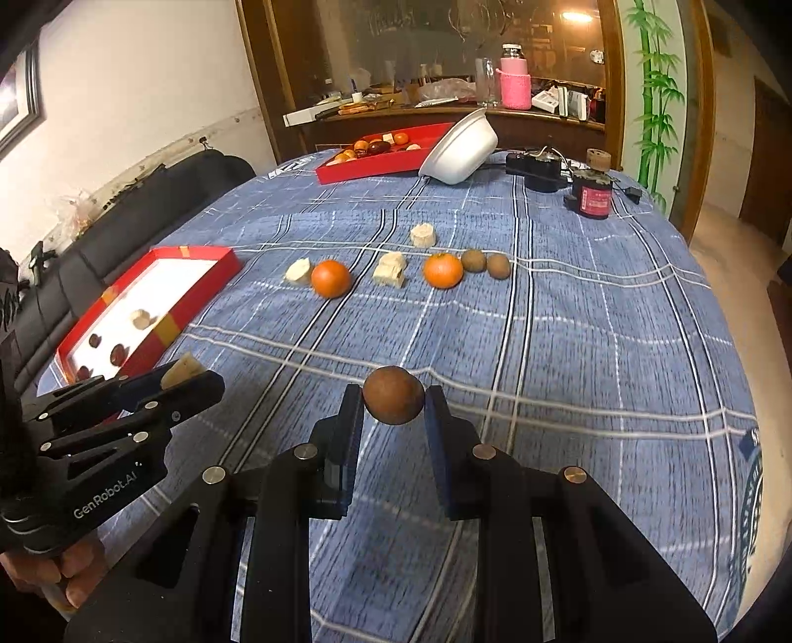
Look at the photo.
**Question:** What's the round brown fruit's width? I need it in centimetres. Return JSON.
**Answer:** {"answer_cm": 2.4}

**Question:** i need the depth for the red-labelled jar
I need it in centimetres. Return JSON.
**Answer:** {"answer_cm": 29.3}

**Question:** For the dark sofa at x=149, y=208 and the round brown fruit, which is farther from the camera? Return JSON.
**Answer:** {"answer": "dark sofa"}

